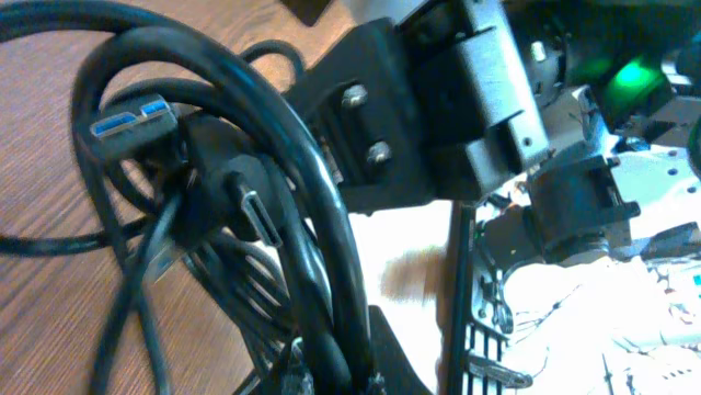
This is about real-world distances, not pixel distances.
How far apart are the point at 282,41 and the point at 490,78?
351 millimetres

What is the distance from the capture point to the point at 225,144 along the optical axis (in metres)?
0.090

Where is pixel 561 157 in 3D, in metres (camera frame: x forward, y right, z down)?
(0.327, 0.194, -0.038)

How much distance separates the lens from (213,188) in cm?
8.7

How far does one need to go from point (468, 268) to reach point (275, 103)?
14.14 inches

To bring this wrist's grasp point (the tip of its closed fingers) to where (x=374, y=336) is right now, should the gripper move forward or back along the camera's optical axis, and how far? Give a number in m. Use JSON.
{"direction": "back", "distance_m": 0.020}

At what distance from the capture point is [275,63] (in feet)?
1.271

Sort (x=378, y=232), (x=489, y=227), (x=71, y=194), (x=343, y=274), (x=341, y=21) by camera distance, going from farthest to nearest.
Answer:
1. (x=341, y=21)
2. (x=489, y=227)
3. (x=378, y=232)
4. (x=71, y=194)
5. (x=343, y=274)

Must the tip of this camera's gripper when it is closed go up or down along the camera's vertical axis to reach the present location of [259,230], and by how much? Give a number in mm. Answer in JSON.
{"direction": "up", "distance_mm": 26}

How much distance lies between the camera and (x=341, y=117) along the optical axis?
0.123 m

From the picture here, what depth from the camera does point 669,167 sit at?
283 millimetres

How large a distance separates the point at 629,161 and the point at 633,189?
0.025 metres

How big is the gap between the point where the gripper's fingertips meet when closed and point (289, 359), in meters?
0.032

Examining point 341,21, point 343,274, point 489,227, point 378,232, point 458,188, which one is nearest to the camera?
point 343,274

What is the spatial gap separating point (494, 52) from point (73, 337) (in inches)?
10.26

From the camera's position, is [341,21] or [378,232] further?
[341,21]

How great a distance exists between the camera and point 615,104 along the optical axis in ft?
0.543

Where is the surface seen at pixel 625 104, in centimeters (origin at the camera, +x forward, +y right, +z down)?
(16.2, 12.6, -4.3)

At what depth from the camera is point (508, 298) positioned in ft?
1.296

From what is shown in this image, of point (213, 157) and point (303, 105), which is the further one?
point (303, 105)

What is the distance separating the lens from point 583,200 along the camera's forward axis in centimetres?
30.7

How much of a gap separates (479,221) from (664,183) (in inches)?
7.12

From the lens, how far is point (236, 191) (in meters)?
0.086

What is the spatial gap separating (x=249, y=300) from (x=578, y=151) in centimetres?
31.4

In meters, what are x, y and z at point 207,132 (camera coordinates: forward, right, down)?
(0.092, -0.037, -0.017)

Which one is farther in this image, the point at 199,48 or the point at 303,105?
the point at 303,105

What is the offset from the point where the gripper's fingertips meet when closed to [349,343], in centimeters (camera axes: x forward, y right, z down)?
(-2.1, 0.1, -0.4)
